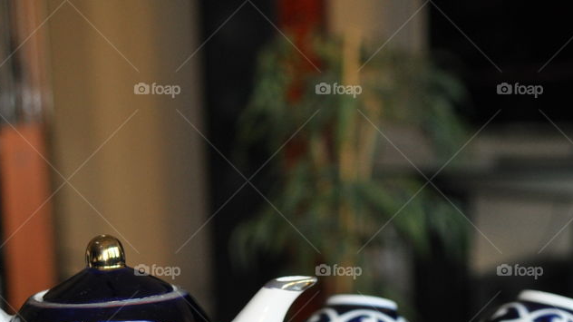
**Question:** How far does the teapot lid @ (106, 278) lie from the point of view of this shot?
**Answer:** Around 25.6 inches

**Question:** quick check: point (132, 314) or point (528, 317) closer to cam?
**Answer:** Point (132, 314)

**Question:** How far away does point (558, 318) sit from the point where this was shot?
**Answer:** Around 28.4 inches

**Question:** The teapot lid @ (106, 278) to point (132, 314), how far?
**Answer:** Around 1.2 inches

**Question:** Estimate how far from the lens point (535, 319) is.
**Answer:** Around 28.5 inches

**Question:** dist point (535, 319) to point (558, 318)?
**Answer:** Around 0.5 inches

